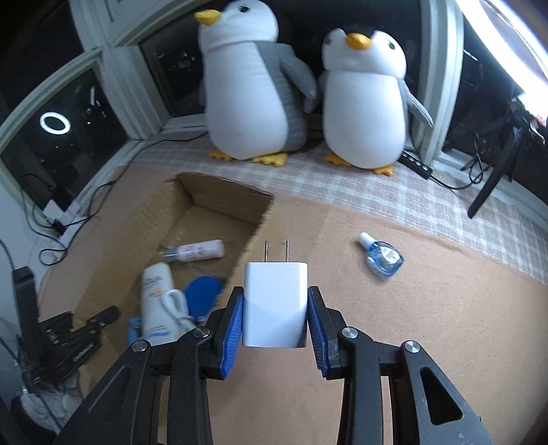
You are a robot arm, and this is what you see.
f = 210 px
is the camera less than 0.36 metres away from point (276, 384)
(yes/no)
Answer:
Yes.
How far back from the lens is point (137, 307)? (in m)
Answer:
Around 0.218 metres.
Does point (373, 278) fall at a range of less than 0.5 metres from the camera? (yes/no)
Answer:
Yes.
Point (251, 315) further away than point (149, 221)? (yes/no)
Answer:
No.
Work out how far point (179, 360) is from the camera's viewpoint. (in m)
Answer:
Around 0.059 metres.
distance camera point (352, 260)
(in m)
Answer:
Around 0.215 metres.
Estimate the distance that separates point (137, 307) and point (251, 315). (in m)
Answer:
Around 0.206 metres.
